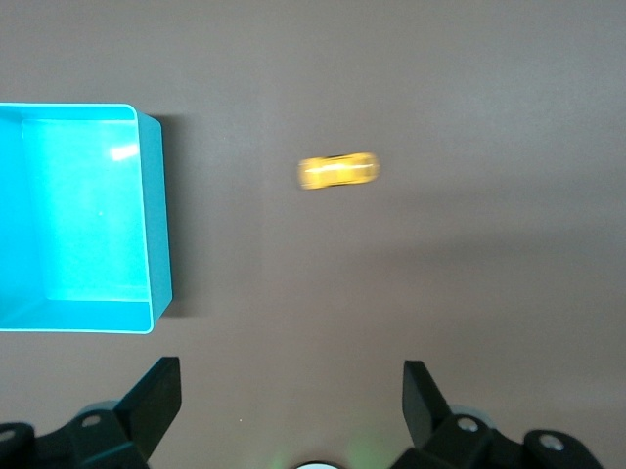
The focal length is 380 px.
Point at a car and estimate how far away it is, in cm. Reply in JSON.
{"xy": [338, 172], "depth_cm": 59.6}
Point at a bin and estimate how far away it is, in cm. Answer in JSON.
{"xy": [156, 216], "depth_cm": 56.5}
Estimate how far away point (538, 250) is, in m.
0.622
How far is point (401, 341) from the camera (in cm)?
65.6
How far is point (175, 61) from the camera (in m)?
0.570
